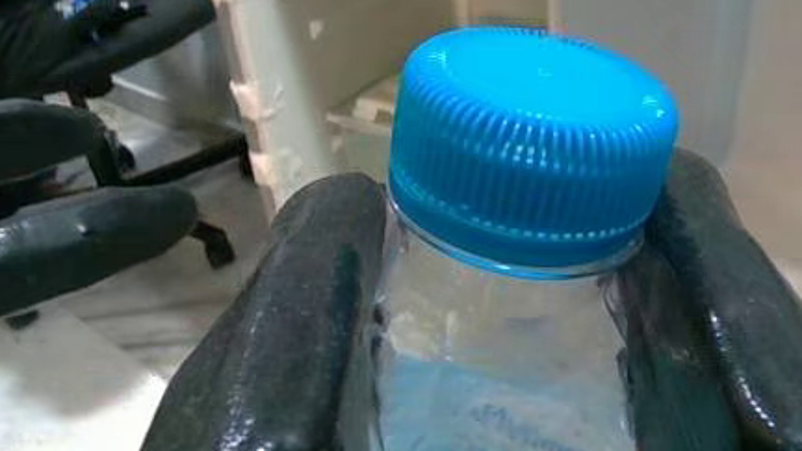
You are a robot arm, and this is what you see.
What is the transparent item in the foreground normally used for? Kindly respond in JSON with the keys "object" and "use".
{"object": "bottle", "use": "holding liquids"}
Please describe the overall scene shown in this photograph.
A clear bottle with a ribbed blue cap is held between dark, glossy gripper fingers in the foreground. Behind it are pale, furniture-like surfaces and a light-coloured floor. Black objects, including part of what appears to be a wheeled base, are visible towards the left.
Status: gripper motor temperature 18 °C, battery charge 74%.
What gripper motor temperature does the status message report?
The reported gripper motor temperature is 18 °C.
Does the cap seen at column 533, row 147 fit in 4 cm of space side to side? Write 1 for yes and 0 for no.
1
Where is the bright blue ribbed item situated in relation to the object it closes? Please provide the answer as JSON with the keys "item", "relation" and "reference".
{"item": "blue cap", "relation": "on", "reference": "clear bottle"}
